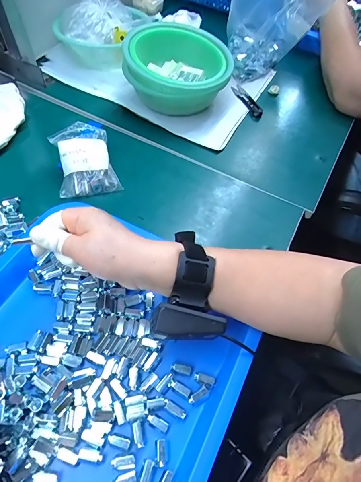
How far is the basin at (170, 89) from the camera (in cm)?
58.5
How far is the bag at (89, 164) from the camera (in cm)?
46.7
